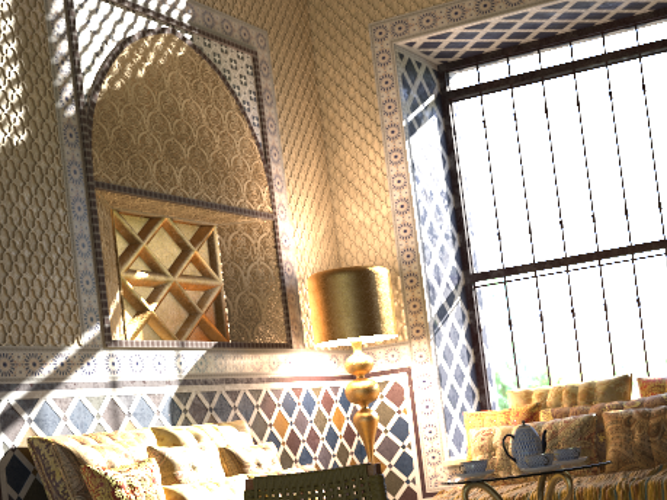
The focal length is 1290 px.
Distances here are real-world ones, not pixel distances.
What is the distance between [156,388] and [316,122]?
382 cm

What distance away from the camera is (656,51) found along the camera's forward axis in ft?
39.7

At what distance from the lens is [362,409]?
11.3 metres

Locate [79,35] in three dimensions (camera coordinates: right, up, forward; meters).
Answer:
(-1.80, 1.52, 9.72)

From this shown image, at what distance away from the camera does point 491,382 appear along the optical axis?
42.6 feet

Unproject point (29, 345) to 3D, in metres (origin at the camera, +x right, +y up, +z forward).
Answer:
(-1.96, -0.63, 8.65)

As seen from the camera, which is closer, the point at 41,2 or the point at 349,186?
the point at 41,2

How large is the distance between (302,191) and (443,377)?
2162 mm

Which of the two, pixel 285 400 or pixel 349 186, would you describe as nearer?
pixel 285 400

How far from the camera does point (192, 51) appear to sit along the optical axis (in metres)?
10.9

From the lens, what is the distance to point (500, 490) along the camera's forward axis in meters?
10.4

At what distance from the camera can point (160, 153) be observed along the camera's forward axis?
33.7ft

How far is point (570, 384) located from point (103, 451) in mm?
4368

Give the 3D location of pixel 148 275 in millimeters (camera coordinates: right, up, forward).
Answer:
(-1422, -209, 10298)

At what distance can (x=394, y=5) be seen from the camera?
487 inches

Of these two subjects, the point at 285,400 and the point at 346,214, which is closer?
the point at 285,400

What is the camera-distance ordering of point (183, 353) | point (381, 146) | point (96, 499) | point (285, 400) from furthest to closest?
point (381, 146)
point (285, 400)
point (183, 353)
point (96, 499)

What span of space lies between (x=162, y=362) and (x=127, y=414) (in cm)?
59

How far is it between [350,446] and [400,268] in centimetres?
174

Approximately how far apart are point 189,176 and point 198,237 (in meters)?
0.66

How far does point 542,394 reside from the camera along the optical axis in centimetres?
1106

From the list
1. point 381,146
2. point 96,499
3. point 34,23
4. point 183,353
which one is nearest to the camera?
point 96,499

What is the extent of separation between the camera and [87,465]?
26.3 ft
